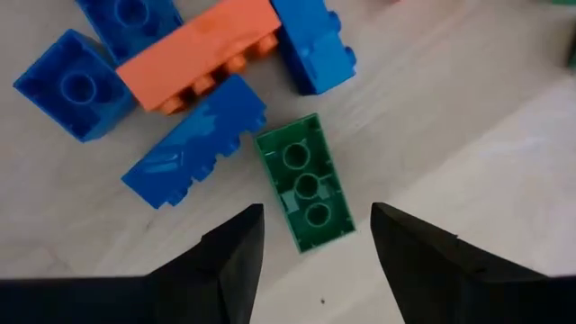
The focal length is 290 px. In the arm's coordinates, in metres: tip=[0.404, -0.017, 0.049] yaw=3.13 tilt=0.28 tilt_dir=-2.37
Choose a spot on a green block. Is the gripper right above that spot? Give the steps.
Green block: pixel (304, 183)
Spot straight below the gripper: (298, 190)
Offset right in the picture ≈ 0.003 m
Offset up in the picture ≈ 0.003 m
Picture right, in the arm's axes = (cos(yaw), sin(yaw)) = (cos(3.13), sin(3.13)) = (-1.000, 0.012)
Picture up, in the arm's axes = (-sin(yaw), cos(yaw)) = (-0.012, -1.000)
Move = offset right × picture right + offset up × picture up = 0.003 × (-1.000, 0.012) + 0.003 × (-0.012, -1.000) = (-0.003, -0.003) m
New position = tip + move = (0.404, -0.017) + (-0.003, -0.003) = (0.401, -0.020) m
Distance to move = √((-0.003)² + (-0.003)²) = 0.004 m
Lined up (within 0.02 m)? 0.004 < 0.02, so yes
